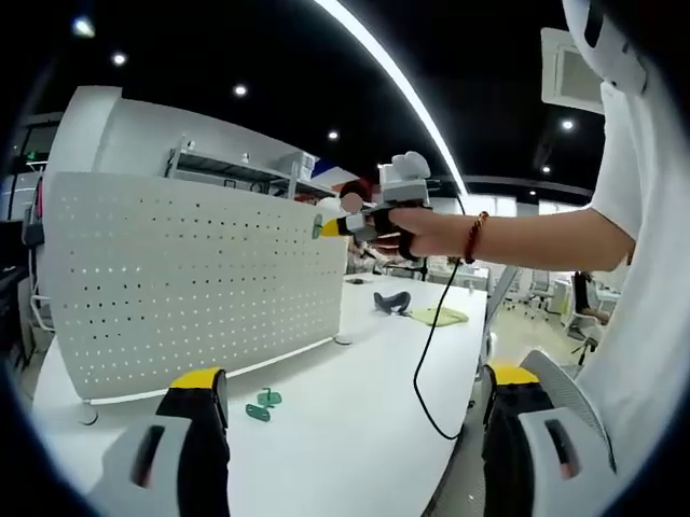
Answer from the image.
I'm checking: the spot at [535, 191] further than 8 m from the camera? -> No.
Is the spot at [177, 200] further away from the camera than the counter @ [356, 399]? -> No.
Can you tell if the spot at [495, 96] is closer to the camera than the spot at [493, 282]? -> Yes.
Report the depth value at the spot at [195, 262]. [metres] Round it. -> 0.3 m or so.
